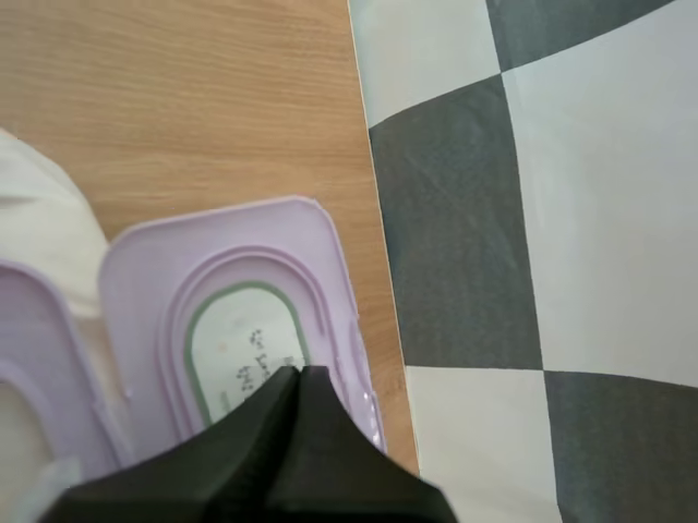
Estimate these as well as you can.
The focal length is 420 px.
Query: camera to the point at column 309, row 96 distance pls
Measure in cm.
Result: about 23.8cm
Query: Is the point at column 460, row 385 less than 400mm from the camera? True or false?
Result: true
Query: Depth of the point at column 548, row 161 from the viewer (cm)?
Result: about 20.4cm
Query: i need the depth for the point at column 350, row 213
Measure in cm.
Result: about 25.0cm
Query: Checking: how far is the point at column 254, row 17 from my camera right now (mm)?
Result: about 219mm
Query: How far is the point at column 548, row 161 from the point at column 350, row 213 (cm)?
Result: about 10.8cm
